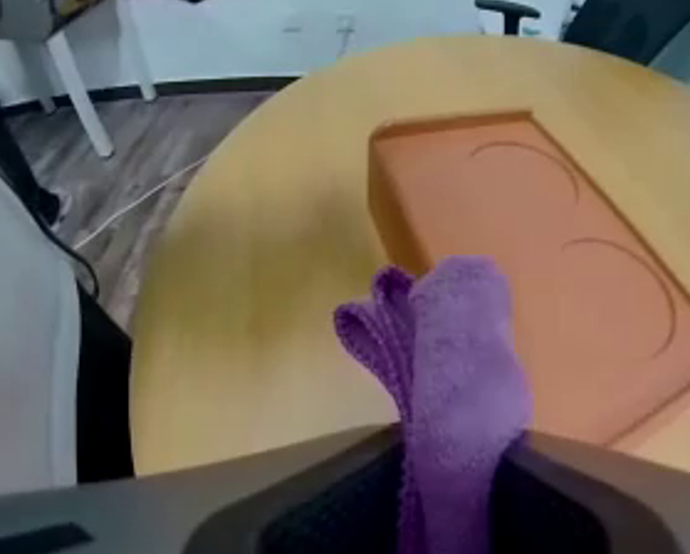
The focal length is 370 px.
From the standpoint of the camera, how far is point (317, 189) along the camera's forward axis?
0.343 metres

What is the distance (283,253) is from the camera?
0.302m

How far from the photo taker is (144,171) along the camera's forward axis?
1630 mm

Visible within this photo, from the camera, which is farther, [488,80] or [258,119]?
[488,80]

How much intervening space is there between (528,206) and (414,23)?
71.11 inches

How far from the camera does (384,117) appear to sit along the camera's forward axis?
409 millimetres

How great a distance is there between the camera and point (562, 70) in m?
0.493

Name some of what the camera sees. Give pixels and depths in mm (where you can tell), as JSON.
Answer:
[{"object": "box", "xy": [542, 270], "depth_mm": 192}, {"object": "cloth", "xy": [443, 438]}]

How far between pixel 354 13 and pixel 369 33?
0.408 ft

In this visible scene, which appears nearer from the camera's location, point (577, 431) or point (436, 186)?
point (577, 431)

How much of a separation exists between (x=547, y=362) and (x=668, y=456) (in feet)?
0.456

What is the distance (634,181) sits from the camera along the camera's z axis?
328mm

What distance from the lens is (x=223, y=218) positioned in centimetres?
32.7

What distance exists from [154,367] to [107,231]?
4.756 ft

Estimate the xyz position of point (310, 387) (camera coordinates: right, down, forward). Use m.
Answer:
(-0.023, 0.069, 0.240)

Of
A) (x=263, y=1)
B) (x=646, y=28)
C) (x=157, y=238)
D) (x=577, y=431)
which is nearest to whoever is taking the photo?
(x=577, y=431)

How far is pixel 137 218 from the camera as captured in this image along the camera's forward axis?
1.460 metres

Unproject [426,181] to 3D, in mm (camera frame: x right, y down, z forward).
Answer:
(52, -63, 238)
